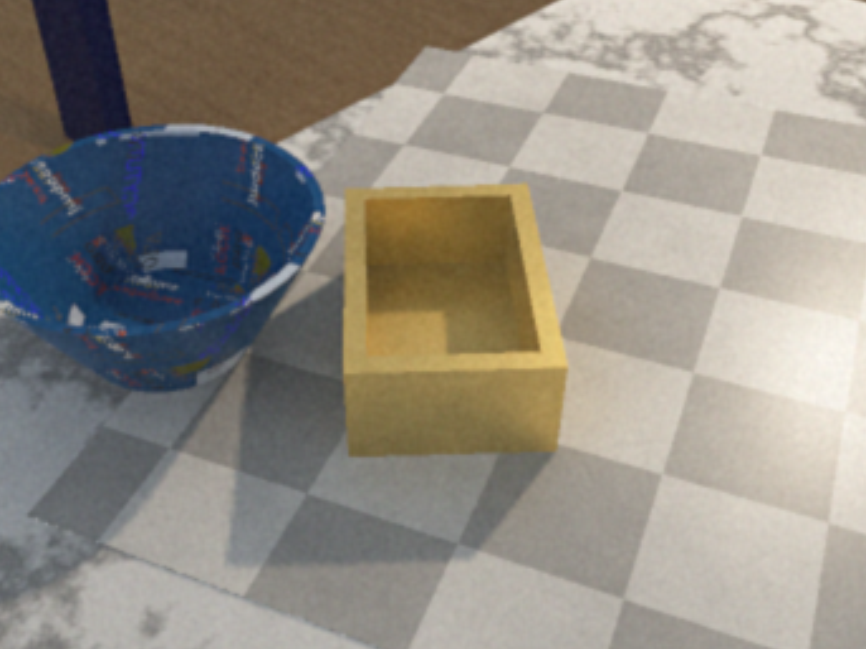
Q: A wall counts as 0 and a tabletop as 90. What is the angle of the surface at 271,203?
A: 29°
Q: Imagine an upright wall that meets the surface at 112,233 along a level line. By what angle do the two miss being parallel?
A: 30°
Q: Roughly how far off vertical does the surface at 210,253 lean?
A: 30°
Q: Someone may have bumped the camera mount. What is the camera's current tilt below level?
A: 41°
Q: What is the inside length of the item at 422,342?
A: 9.1 centimetres
